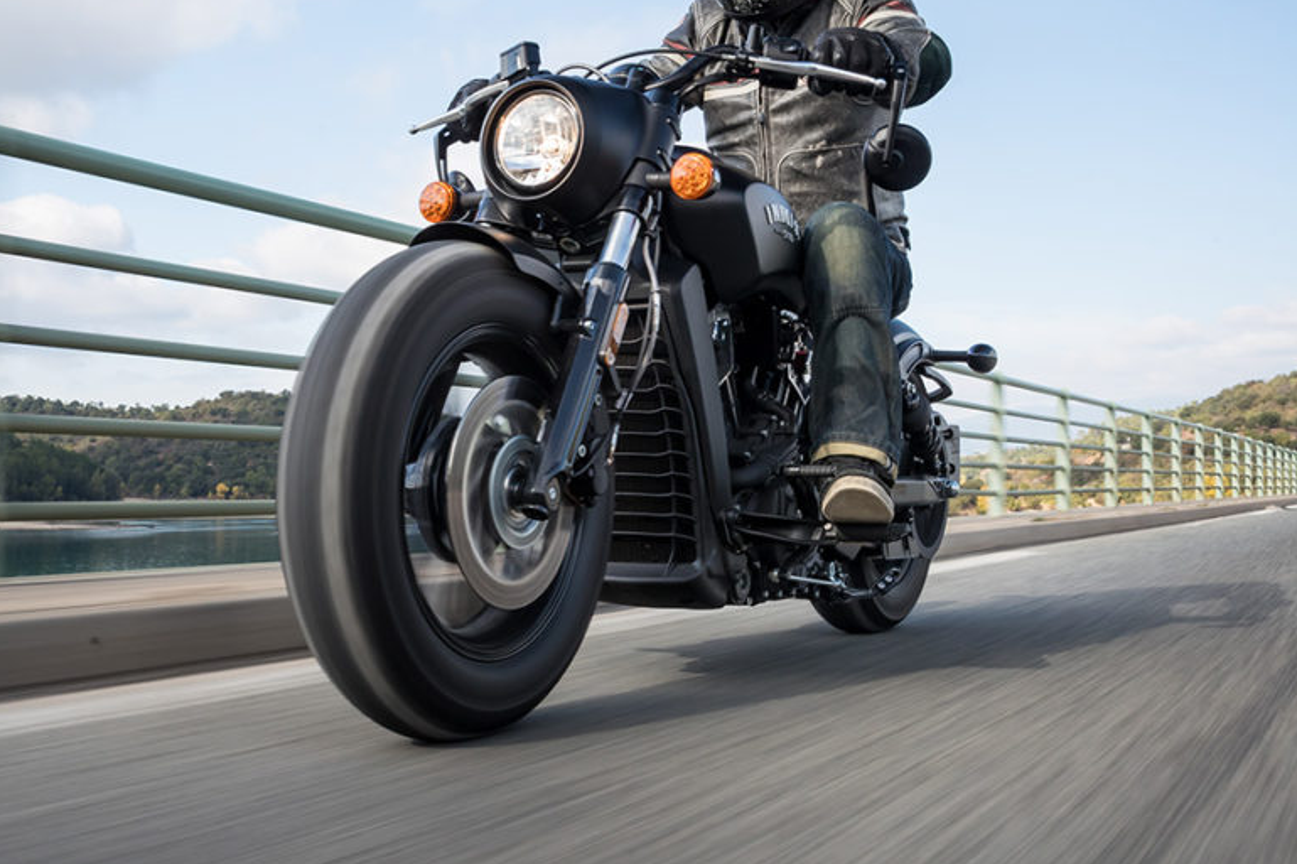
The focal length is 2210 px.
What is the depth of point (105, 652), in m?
3.780
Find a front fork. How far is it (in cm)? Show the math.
Position in the image: (586, 361)
Edge pixels: (537, 515), (640, 198)
Apparent size = √((640 − 537)² + (515 − 198)²) = 333 px
Real size ≈ 46.4 cm
Distance from the camera = focal length × real size ÷ apparent size = 2210 × 46.4 ÷ 333 = 307.9 cm
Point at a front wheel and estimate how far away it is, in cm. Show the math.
Position in the image: (432, 498)
Edge pixels: (419, 247), (449, 739)
Apparent size = √((449 − 419)² + (739 − 247)²) = 493 px
Real size ≈ 64.8 cm
Distance from the camera = focal length × real size ÷ apparent size = 2210 × 64.8 ÷ 493 = 290.5 cm
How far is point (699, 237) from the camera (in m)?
3.388
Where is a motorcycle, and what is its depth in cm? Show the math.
Position in the image: (587, 400)
Edge pixels: (338, 684), (903, 78)
Apparent size = √((903 − 338)² + (684 − 78)²) = 829 px
Real size ≈ 117.1 cm
Distance from the camera = focal length × real size ÷ apparent size = 2210 × 117.1 ÷ 829 = 312.2 cm
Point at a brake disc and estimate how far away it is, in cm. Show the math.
Position in the image: (495, 493)
Edge pixels: (493, 382), (508, 608)
Apparent size = √((508 − 493)² + (608 − 382)²) = 226 px
Real size ≈ 30.8 cm
Distance from the camera = focal length × real size ÷ apparent size = 2210 × 30.8 ÷ 226 = 301.2 cm
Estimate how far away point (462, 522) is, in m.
2.943
